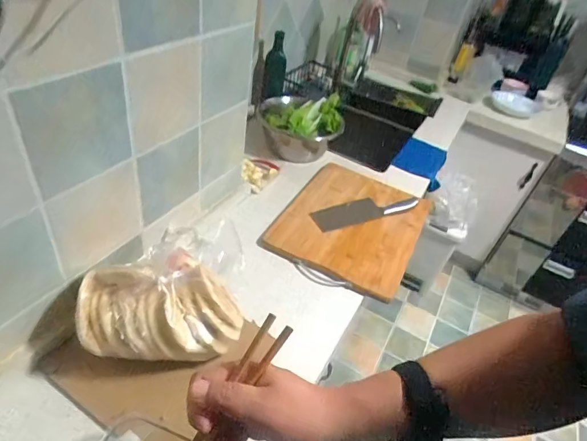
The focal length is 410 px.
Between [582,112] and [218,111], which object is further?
[582,112]

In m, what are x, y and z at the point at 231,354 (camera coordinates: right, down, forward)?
(-0.101, 0.219, 0.666)

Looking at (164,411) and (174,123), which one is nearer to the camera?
(164,411)

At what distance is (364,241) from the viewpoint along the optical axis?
3.031ft

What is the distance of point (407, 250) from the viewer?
3.053ft

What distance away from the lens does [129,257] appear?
714 millimetres

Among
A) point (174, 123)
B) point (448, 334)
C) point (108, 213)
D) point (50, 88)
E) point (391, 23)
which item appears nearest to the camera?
point (50, 88)

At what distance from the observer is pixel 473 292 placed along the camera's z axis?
6.590 feet

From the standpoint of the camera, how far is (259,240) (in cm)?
88.2

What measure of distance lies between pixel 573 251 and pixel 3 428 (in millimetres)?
1940

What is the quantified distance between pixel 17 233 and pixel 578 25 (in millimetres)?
2191

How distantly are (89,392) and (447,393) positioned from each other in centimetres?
48.7

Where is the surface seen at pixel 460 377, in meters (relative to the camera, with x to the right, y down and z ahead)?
(0.164, 0.154, 0.400)

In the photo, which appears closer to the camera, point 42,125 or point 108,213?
point 42,125

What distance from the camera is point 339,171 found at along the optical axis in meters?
1.10

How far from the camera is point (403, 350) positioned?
5.730 ft

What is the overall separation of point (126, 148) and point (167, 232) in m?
0.23

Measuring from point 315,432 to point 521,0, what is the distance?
1.98 metres

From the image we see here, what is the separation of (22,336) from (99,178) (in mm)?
251

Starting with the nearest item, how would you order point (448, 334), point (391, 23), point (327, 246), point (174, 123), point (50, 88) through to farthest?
1. point (50, 88)
2. point (174, 123)
3. point (327, 246)
4. point (391, 23)
5. point (448, 334)

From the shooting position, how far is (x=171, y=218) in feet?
2.61

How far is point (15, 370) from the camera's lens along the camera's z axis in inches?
22.45

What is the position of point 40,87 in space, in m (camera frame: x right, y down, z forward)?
(-0.293, -0.154, 0.471)
